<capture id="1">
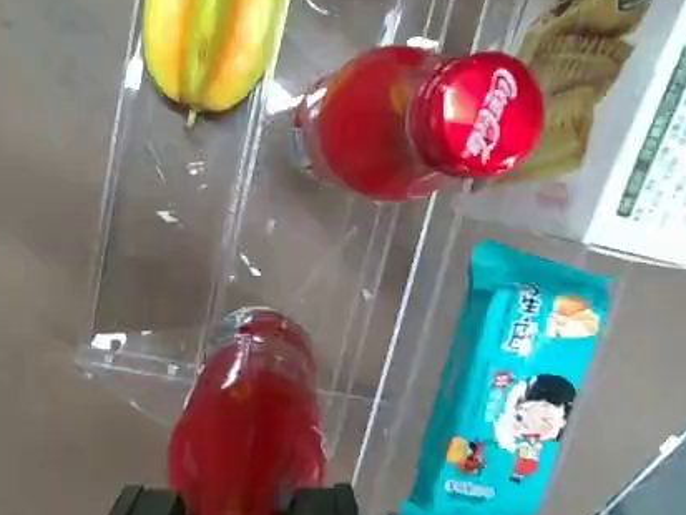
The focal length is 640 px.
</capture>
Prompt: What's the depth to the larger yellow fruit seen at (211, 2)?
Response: 317mm

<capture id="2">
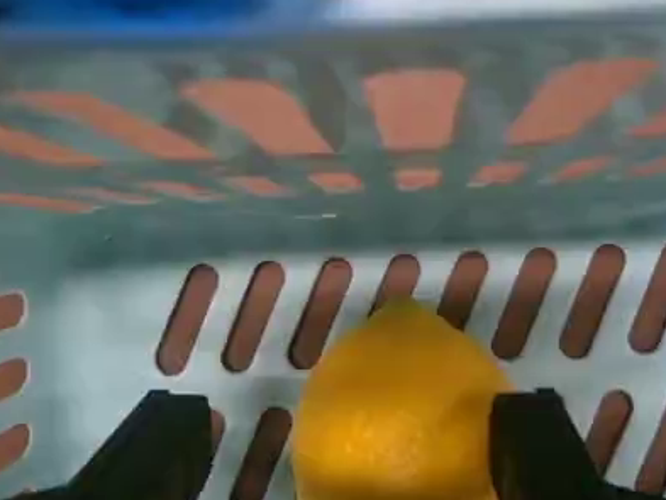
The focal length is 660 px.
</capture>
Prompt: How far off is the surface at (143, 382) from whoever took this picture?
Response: 224mm

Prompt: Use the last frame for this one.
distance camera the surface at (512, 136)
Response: 103mm

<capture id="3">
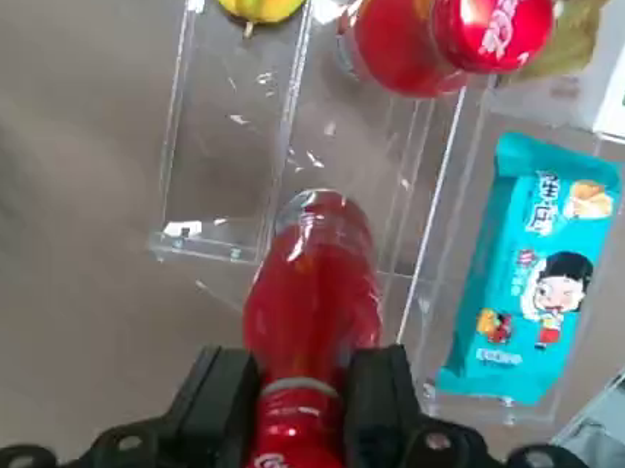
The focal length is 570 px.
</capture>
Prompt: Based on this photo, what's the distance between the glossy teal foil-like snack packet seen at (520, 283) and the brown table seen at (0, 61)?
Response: 351mm

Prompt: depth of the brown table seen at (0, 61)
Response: 373mm

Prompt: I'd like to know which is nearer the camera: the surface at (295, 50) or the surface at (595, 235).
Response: the surface at (595, 235)

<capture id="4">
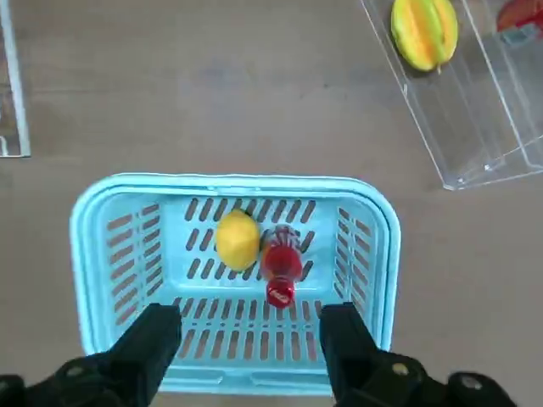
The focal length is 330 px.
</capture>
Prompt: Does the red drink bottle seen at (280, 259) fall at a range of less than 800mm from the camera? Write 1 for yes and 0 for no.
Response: 1

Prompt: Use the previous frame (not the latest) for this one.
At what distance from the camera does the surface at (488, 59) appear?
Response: 136mm

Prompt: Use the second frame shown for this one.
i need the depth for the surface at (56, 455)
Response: 219mm

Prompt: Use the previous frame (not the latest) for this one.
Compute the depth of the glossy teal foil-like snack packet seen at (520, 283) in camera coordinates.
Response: 235mm

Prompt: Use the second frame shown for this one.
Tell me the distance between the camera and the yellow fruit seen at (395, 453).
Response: 158mm

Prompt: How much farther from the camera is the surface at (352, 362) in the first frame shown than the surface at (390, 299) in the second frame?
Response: 218mm

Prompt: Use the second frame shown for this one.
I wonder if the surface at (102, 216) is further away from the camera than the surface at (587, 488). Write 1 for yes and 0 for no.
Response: 1

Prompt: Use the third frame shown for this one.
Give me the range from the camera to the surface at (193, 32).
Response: 374mm

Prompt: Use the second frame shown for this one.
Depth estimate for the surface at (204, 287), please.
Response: 220mm

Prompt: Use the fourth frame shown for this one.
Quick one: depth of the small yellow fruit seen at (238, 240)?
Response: 445mm

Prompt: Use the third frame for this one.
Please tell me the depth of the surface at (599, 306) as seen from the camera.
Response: 450mm

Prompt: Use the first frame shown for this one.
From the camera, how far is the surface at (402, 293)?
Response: 429mm

